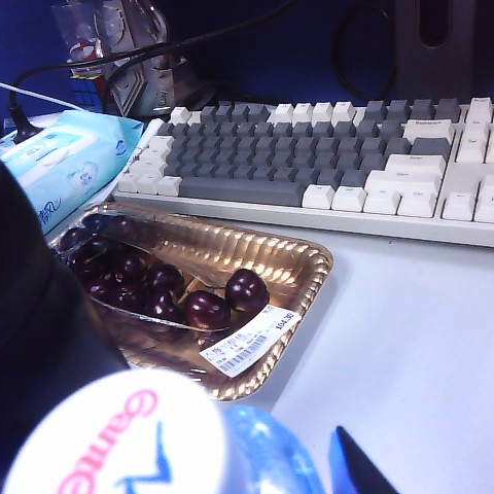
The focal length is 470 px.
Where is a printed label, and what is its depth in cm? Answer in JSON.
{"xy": [238, 350], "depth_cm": 28.1}
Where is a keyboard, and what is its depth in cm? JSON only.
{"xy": [473, 174], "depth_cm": 32.7}
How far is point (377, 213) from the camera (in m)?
0.334
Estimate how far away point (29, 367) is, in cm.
10.2
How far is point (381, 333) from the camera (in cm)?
28.9
